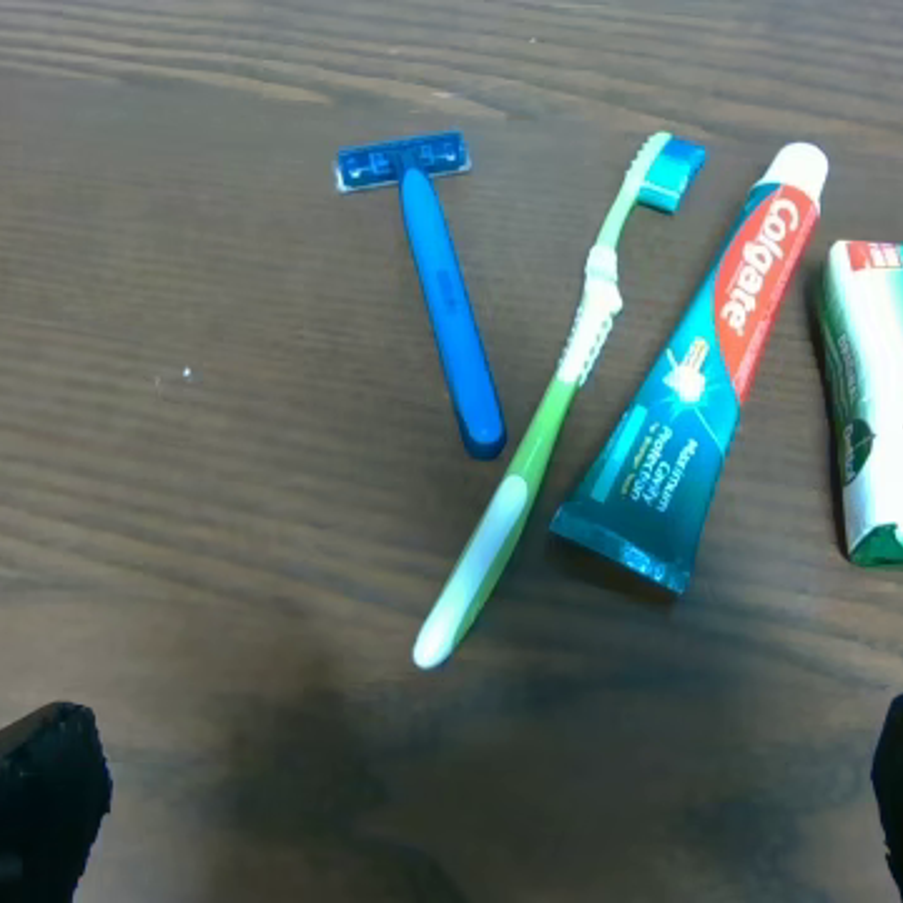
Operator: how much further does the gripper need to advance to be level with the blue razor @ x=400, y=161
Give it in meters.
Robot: 0.197
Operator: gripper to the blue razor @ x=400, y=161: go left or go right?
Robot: left
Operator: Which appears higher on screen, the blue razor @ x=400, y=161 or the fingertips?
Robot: the blue razor @ x=400, y=161
